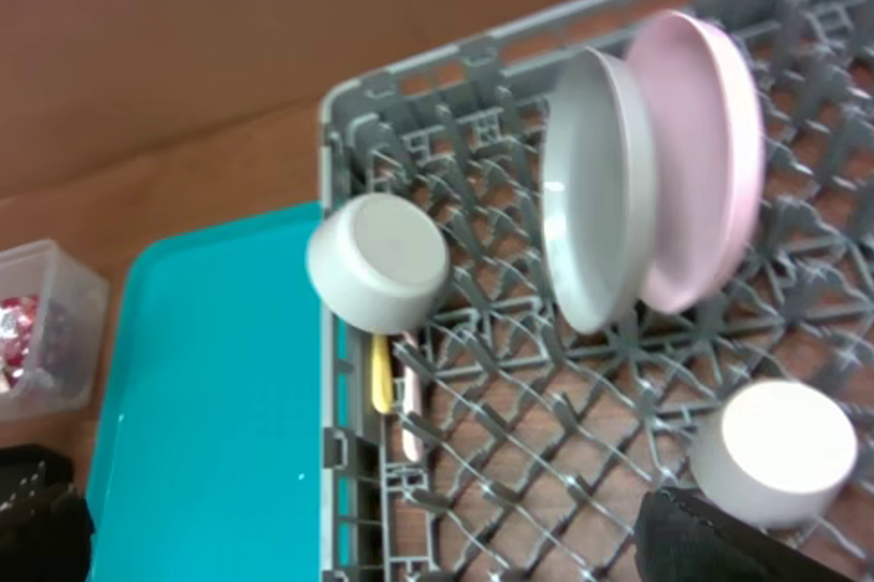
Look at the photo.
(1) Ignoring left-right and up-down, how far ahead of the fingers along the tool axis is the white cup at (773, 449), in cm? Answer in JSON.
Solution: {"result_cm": 16.7}
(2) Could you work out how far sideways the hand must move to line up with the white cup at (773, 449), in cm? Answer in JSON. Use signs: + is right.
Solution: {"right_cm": 20.8}
